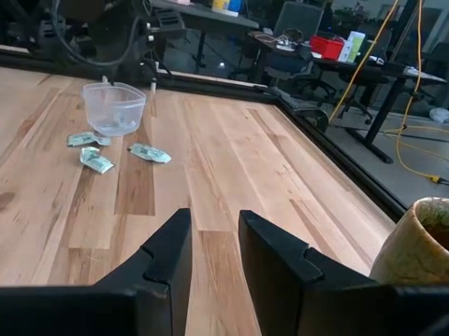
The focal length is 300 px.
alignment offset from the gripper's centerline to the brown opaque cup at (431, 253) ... right by 0.133 m, then down by 0.054 m
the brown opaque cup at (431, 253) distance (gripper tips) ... 0.153 m
